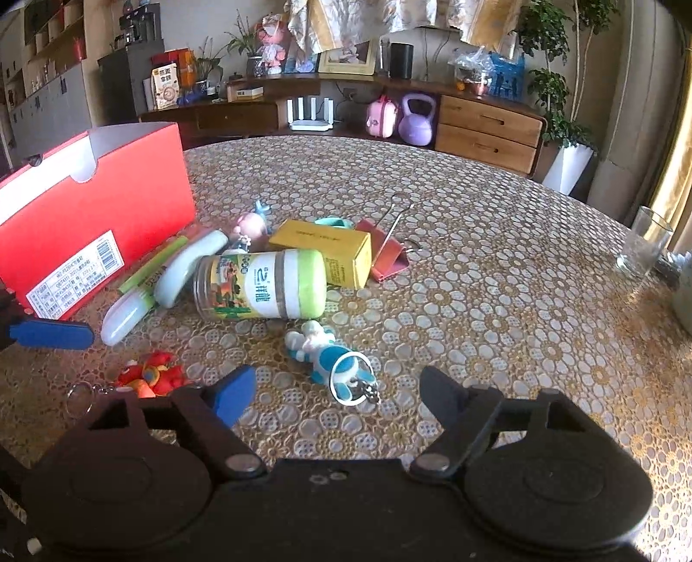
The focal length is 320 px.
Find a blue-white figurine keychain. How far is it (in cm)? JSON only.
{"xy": [333, 363], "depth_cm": 16.6}
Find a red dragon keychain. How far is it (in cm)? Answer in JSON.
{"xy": [151, 378], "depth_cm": 16.0}
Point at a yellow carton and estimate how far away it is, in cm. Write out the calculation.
Position in the image: (328, 255)
Edge pixels: (269, 238), (372, 264)
Span in the image = √((372 − 269)² + (264 − 238)²) = 106 px
True span ≈ 7.8 cm
Distance = focal length × true span / span in the image = 320 × 7.8 / 106 = 23.5 cm
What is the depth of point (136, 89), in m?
1.584
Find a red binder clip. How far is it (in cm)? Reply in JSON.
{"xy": [389, 255], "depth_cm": 23.9}
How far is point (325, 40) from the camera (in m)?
1.346
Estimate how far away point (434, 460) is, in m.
0.054
